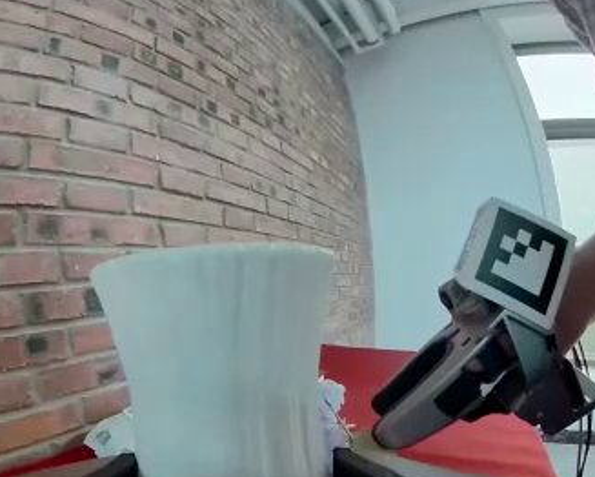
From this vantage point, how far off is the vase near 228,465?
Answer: Approximately 0.061 m.
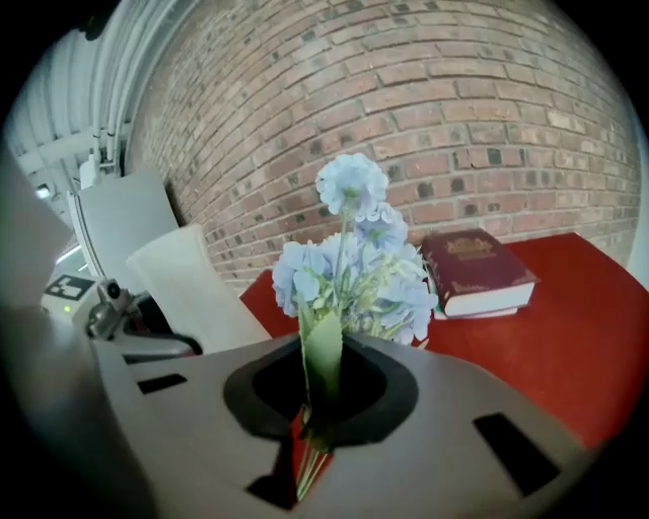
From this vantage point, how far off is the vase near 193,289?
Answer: Approximately 0.102 m.
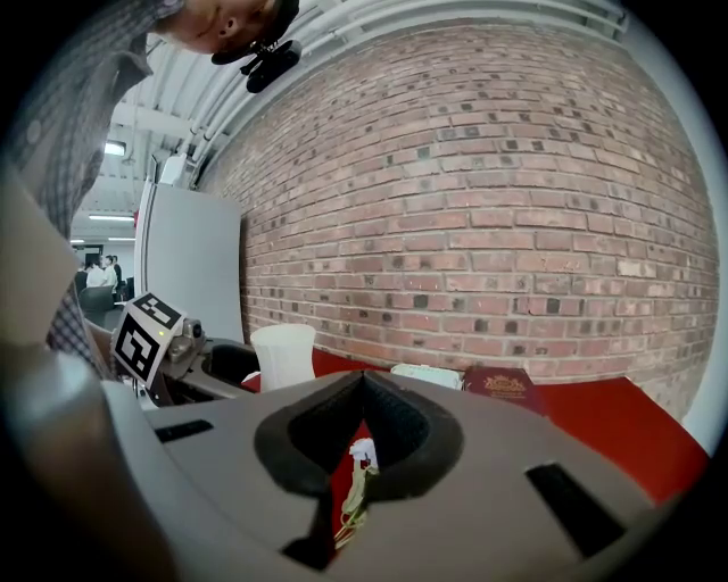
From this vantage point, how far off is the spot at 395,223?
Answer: Approximately 0.504 m.
